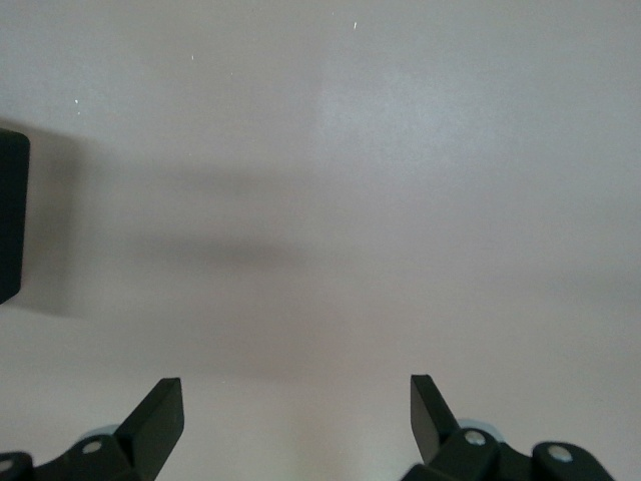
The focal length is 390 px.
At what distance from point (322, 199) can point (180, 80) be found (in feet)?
0.744

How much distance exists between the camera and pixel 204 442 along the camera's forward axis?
592mm

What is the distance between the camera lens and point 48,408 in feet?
1.895

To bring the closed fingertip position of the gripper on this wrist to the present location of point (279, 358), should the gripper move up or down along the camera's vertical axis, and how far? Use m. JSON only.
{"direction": "down", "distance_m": 0.108}

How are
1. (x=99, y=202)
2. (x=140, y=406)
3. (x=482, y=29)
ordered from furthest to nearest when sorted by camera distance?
(x=99, y=202)
(x=482, y=29)
(x=140, y=406)

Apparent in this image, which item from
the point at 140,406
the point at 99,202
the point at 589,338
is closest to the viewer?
the point at 140,406

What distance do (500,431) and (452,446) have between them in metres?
0.591

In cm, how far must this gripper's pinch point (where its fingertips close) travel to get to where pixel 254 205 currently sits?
36.8

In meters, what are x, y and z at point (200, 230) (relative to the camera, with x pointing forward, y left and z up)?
(0.515, 0.162, 0.015)

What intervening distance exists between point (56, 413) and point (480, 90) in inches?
29.57

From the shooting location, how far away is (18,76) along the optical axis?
0.469 meters

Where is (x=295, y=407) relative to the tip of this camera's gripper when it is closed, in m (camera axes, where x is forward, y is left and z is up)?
(0.414, 0.030, -0.187)

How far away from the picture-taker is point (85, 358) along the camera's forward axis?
55.8 cm

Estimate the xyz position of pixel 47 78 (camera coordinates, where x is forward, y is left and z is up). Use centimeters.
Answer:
(47.0, 33.7, 20.0)

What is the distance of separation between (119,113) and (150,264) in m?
0.196

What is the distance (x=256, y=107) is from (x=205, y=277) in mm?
234

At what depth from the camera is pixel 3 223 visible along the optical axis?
0.470 metres

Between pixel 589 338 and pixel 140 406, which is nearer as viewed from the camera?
pixel 140 406

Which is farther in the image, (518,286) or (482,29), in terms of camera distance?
(518,286)

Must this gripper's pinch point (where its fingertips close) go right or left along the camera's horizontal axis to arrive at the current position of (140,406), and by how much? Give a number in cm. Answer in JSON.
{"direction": "left", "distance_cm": 4.8}

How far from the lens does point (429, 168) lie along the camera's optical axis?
49.6 centimetres

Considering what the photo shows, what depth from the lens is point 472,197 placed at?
1.658 feet

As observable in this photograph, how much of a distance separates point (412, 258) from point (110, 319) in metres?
0.430

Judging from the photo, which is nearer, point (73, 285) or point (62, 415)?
point (73, 285)

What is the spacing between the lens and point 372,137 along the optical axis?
0.487 meters

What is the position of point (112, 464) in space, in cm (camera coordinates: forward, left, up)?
(9.6, 5.2, -5.5)

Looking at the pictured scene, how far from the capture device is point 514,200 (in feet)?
1.663
